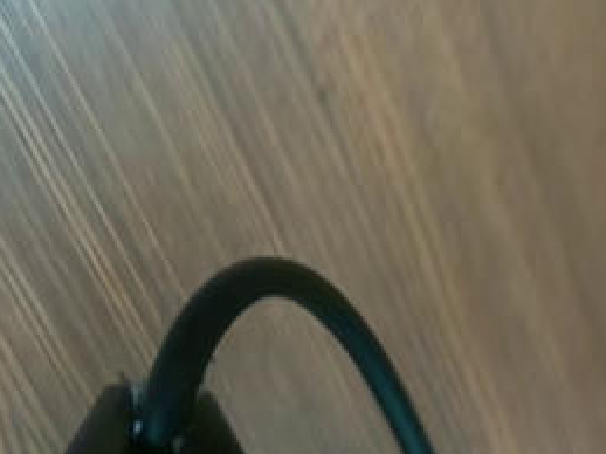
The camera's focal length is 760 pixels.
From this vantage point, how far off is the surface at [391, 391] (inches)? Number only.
9.6
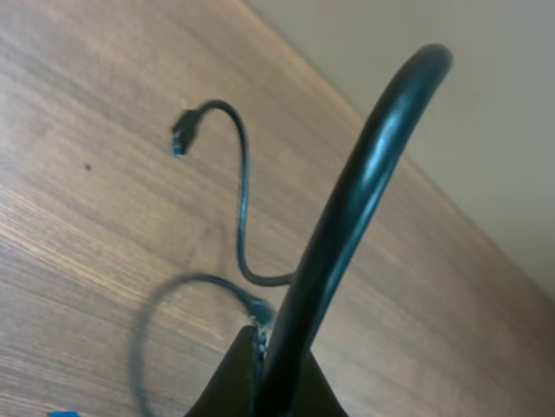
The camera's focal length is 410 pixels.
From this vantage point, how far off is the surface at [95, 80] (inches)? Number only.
14.3
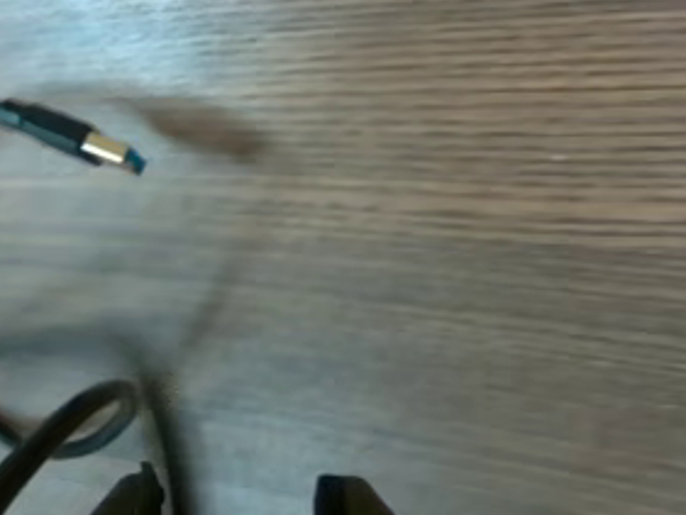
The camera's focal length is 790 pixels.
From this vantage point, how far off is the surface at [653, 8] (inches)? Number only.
6.8
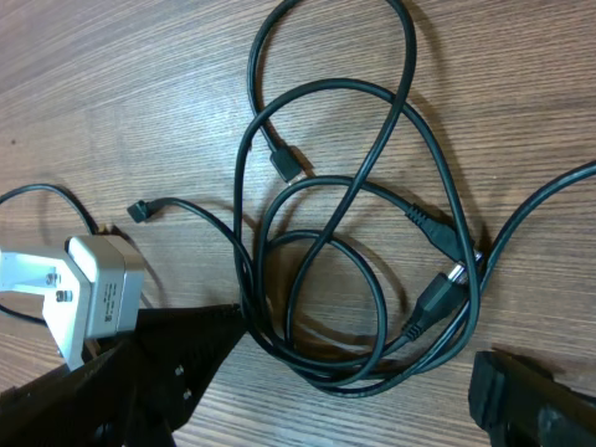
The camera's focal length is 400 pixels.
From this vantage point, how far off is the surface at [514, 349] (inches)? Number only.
8.3
